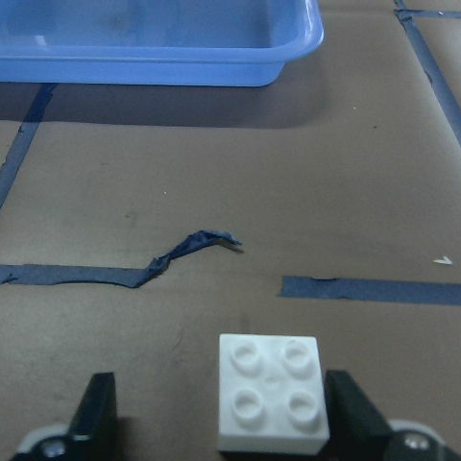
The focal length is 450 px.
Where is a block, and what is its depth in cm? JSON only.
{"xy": [272, 389], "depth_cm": 13.6}
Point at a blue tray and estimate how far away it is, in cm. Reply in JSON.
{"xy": [165, 53], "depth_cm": 23.5}
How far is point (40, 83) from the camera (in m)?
0.278
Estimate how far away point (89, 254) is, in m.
0.196
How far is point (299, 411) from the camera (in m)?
0.131
